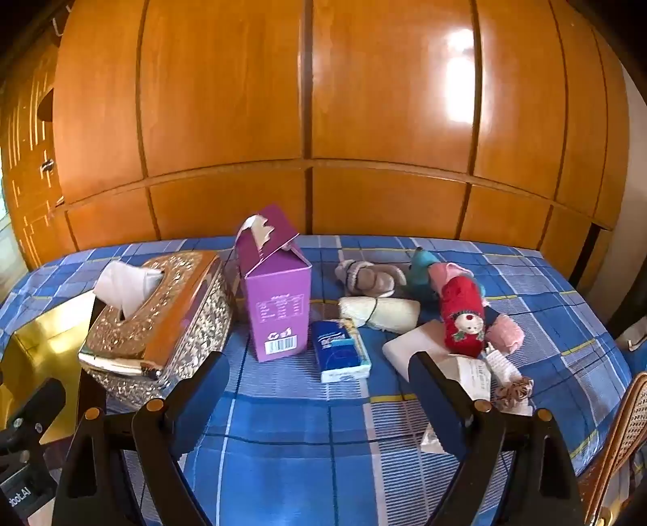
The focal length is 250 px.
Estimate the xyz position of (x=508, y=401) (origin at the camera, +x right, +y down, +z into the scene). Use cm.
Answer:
(20.1, 12.6, 18.1)

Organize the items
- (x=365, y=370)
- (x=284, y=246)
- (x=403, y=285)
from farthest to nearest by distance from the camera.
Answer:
(x=403, y=285) → (x=365, y=370) → (x=284, y=246)

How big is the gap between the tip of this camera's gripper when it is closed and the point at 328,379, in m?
0.13

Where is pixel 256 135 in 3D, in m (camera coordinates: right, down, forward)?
(-0.125, -0.293, 0.425)

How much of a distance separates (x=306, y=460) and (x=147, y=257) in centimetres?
50.8

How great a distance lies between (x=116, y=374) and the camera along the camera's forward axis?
5.43 inches

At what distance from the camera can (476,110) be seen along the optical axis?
378 mm

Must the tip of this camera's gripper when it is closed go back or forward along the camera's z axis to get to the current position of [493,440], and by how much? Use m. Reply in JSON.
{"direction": "back", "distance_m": 0.082}

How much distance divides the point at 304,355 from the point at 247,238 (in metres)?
0.14

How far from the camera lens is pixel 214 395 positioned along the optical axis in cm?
9.0

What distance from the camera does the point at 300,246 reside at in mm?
487

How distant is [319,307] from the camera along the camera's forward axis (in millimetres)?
347

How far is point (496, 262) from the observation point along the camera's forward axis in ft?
1.54

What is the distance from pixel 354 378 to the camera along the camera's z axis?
0.25 meters

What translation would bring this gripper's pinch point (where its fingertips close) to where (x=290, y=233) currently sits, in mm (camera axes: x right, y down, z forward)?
(-25, -78, 77)

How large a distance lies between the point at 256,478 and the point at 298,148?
1.715 feet

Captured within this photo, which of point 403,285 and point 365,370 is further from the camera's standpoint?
point 403,285

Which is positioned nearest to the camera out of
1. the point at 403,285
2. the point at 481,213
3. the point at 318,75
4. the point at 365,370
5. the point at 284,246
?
the point at 284,246

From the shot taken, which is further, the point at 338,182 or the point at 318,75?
the point at 338,182

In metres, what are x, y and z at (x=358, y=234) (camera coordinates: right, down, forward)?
(0.092, -0.111, 0.565)

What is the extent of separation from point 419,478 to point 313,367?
6.50 inches

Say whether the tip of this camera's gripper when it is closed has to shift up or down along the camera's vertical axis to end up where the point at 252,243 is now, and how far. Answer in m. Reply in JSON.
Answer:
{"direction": "up", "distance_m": 0.072}

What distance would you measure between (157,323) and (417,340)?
27.5cm

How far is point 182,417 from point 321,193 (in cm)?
50.3

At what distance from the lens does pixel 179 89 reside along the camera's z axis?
338 mm

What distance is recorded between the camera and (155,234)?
0.53 metres

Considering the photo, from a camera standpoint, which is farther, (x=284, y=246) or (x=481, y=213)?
(x=481, y=213)
